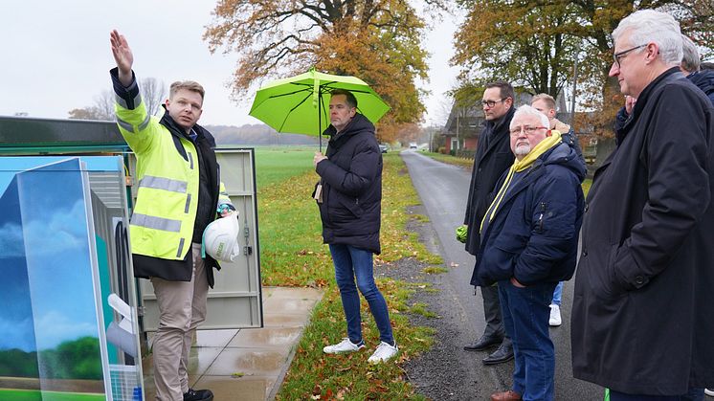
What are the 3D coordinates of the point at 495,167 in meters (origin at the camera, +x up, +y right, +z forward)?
(0.25, 1.08, 4.07)

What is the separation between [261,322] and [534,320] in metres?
2.18

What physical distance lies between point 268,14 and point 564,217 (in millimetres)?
25836

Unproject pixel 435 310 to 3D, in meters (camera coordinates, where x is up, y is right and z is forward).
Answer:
(-1.19, 0.85, 5.66)

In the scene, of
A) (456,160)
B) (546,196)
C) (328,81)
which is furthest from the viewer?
(456,160)

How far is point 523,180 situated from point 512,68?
27.1 meters

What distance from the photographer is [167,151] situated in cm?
294

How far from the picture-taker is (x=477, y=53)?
26.6 metres

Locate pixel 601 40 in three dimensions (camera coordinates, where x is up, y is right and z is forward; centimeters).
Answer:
(730, 1117, 2389)

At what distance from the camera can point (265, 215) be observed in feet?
45.3

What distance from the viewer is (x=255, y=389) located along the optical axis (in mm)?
3803

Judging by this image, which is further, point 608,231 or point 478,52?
point 478,52

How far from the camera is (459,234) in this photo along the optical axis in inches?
177

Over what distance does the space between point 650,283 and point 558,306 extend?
3.36 m

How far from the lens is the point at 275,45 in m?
27.1

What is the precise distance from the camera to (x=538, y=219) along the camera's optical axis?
9.98 feet

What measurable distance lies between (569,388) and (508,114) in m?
2.10

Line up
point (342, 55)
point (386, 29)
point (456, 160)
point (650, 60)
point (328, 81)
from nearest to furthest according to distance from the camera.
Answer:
1. point (650, 60)
2. point (328, 81)
3. point (342, 55)
4. point (386, 29)
5. point (456, 160)

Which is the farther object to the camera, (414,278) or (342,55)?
(342,55)

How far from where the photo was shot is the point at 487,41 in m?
26.1

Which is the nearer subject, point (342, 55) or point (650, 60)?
point (650, 60)

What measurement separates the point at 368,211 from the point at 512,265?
126 centimetres

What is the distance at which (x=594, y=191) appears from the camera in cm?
226
